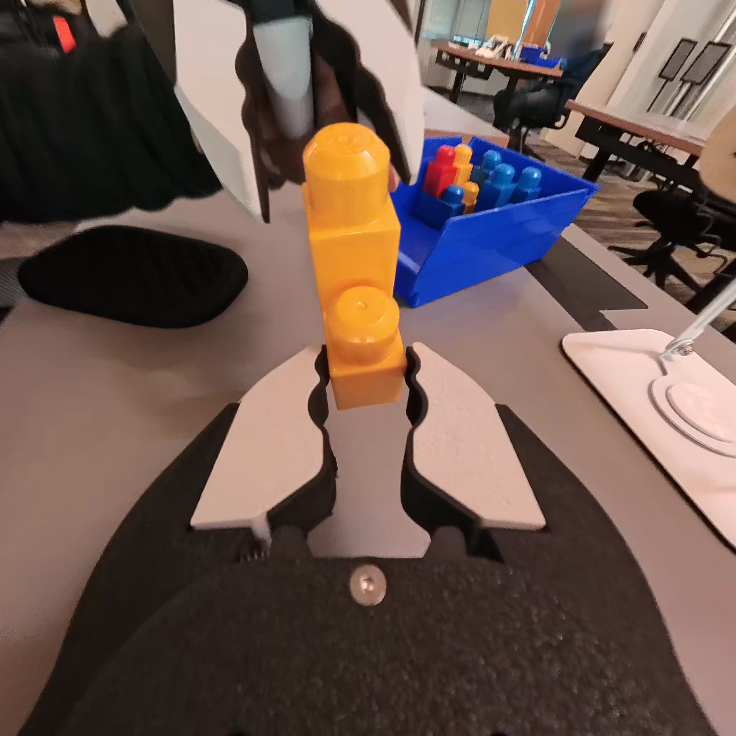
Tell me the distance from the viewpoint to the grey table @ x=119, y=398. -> approximately 22.2 cm
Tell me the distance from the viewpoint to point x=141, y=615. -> approximately 4.9 cm
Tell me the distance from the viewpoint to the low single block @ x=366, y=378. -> approximately 12.3 cm
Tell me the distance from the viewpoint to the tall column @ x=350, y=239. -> approximately 10.1 cm
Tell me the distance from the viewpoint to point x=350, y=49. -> approximately 12.2 cm
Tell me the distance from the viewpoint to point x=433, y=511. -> approximately 6.9 cm
